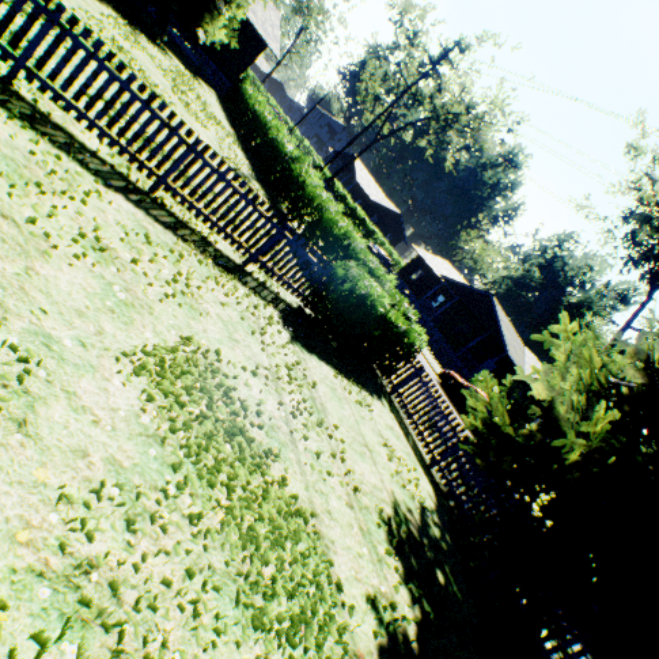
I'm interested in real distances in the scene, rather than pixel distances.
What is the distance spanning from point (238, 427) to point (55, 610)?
2867mm

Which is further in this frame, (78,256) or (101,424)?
(78,256)

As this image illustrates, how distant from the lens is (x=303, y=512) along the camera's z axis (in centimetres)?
526

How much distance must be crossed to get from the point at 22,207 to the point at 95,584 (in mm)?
3981

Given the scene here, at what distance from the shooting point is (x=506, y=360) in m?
41.9

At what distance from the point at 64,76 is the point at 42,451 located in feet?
27.1

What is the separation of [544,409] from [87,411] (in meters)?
6.59

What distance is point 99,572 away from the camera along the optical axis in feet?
9.29

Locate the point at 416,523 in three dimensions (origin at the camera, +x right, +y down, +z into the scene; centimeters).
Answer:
(160, 362, 820)

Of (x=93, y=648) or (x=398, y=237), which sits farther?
(x=398, y=237)

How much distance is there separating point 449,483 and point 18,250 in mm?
10371

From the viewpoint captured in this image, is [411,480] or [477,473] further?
[477,473]

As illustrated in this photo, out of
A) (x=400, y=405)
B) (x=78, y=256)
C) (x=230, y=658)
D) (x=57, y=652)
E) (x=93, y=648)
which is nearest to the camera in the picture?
(x=57, y=652)

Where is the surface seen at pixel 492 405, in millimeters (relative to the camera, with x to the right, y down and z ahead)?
(3473, 1630, 9532)

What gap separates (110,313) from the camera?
4.69 metres

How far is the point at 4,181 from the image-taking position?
461cm

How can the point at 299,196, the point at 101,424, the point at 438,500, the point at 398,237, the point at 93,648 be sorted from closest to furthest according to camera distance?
the point at 93,648 → the point at 101,424 → the point at 438,500 → the point at 299,196 → the point at 398,237

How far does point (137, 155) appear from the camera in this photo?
7.44m

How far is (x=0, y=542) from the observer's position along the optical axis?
2.46m

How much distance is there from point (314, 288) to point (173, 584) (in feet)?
27.0

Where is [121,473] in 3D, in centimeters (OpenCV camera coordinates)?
(-171, 118, 348)

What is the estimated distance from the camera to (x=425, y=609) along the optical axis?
20.8 feet

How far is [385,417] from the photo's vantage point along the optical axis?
11161 mm
